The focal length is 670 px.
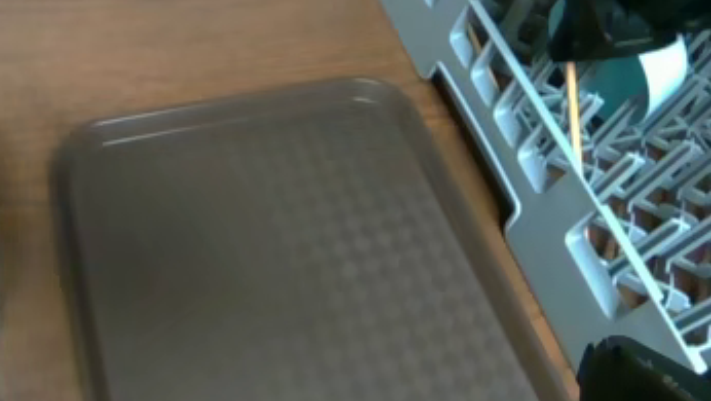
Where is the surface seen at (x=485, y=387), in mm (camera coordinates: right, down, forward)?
(86, 125, 478)

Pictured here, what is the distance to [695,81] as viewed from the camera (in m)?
0.629

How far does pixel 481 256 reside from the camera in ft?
1.726

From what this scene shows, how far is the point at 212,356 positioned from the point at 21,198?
0.179 meters

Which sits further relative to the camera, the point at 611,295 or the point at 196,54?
the point at 196,54

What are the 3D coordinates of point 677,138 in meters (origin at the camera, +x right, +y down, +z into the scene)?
(0.284, -0.057, 0.629)

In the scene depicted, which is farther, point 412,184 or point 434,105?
point 434,105

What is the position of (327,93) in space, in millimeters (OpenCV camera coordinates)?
(-25, -92, 567)

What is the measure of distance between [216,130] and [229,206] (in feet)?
0.227

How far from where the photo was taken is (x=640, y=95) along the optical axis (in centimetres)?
53.2

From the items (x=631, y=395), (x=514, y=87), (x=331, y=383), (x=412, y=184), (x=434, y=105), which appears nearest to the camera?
(x=631, y=395)

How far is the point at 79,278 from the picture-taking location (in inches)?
17.28

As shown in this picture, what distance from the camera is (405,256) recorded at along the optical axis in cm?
51.2

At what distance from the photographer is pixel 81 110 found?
0.504 metres

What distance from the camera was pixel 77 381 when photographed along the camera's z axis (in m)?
0.409

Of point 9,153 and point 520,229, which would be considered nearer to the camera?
point 9,153

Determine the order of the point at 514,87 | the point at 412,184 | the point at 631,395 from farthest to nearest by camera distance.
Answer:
the point at 412,184 > the point at 514,87 > the point at 631,395

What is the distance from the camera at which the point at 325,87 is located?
567 millimetres

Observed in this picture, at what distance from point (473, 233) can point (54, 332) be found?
1.024 feet

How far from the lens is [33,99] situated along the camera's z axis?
1.631ft

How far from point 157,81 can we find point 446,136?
0.816 ft

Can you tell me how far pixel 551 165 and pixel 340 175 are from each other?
0.156m

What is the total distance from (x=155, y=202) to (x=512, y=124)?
0.901ft
